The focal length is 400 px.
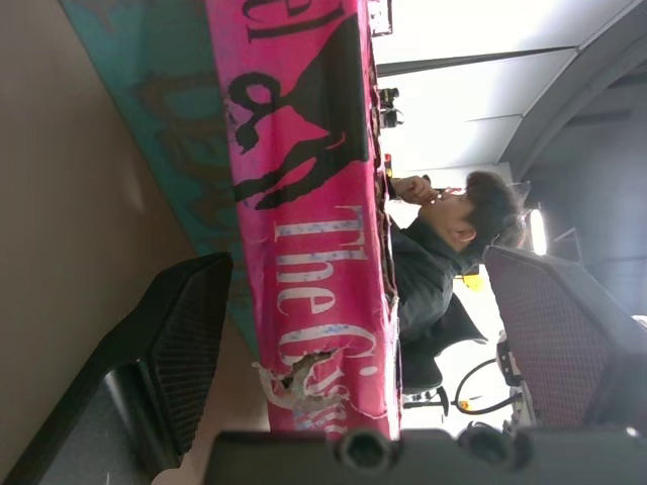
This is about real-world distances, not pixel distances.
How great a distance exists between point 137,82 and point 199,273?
4.6 centimetres

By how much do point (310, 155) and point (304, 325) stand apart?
0.094 feet

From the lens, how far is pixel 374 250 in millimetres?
68

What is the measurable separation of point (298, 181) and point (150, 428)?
47 millimetres

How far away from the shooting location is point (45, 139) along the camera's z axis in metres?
0.077

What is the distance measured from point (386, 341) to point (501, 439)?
2.5cm

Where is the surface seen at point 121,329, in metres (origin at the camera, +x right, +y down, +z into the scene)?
(-0.034, 0.014, 0.067)

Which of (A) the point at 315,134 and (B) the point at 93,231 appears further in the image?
(B) the point at 93,231

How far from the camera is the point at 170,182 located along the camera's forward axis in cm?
11.0

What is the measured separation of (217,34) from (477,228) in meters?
0.937

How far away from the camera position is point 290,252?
68 mm

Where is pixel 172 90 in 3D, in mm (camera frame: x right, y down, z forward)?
(-34, -35, 90)

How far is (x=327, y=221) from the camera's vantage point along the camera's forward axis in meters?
0.067

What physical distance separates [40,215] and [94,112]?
0.030 metres

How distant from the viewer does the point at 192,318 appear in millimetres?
78

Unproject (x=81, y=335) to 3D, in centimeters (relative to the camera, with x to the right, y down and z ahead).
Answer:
(-4.6, 1.8, 7.6)

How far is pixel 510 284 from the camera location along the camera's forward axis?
0.094 m

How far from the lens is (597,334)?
0.206 ft

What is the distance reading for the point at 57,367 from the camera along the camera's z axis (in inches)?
2.76

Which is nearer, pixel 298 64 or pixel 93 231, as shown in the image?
pixel 298 64
